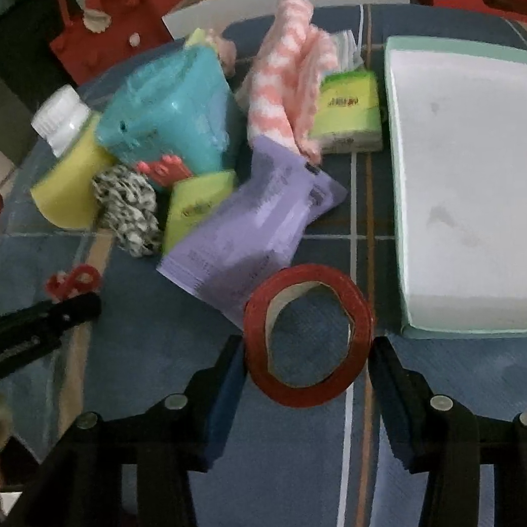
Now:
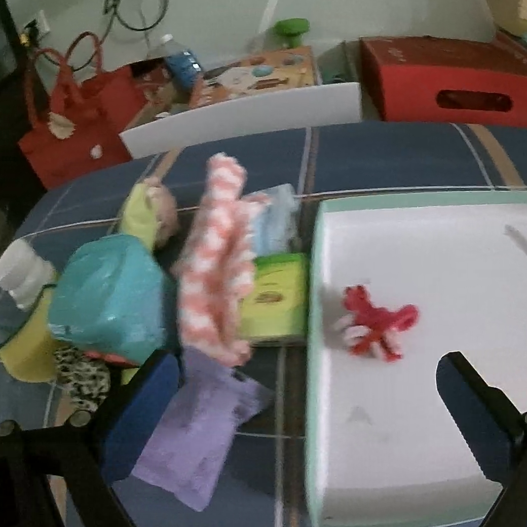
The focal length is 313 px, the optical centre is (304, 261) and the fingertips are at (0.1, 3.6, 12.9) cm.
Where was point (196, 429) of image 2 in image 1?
[266, 211]
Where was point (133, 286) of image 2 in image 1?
[203, 78]
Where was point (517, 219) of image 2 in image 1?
out of view
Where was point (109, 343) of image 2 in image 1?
[170, 131]
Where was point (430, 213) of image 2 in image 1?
[490, 64]
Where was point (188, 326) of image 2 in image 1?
[261, 115]
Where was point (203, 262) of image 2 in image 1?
[280, 58]
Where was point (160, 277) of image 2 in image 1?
[227, 89]
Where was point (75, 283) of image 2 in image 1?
[134, 87]
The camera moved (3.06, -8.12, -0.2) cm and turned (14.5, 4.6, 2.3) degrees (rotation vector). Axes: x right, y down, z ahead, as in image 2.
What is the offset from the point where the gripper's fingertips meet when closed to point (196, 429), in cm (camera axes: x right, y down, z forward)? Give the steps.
Same point in image 1: (266, 211)
Lens distortion: too large to triangulate
Estimated depth ≈ 15.2 cm
Right of the camera ≈ -6.1 cm
Down from the camera ≈ 9.6 cm
Offset = (right, down, depth) − fingertips = (-6.1, 9.6, 15.2) − (0.1, 3.6, 12.9) = (-6.2, 6.0, 2.3) cm
Between the fingers? no
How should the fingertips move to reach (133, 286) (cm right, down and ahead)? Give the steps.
Same point in image 1: (203, 78)
Lens distortion: too large to triangulate
Estimated depth ≈ 17.6 cm
Right of the camera ≈ -10.8 cm
Down from the camera ≈ 1.6 cm
Offset = (right, down, depth) − fingertips = (-10.8, 1.6, 17.6) − (0.1, 3.6, 12.9) = (-10.9, -2.0, 4.7) cm
Between the fingers? no
